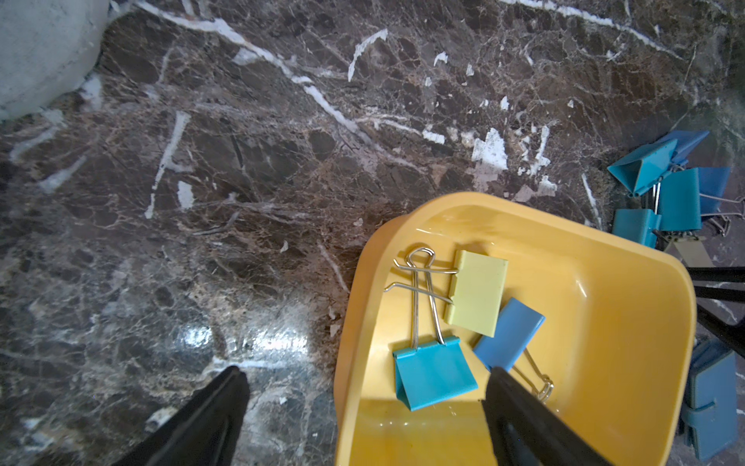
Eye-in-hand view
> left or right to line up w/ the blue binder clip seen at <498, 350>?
Confirmed: right.
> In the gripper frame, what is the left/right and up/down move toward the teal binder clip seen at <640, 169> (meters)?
Move the gripper 0.232 meters right and 0.033 meters up.
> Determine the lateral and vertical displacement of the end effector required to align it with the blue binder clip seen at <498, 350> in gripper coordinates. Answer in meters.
In the gripper frame, pointing the fingers straight at the blue binder clip seen at <498, 350> calls for a shift of 0.094 meters right and 0.067 meters down.
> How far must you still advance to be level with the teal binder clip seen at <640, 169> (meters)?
0.156 meters from the fingertips.
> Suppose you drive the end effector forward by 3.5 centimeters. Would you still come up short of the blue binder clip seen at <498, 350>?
yes
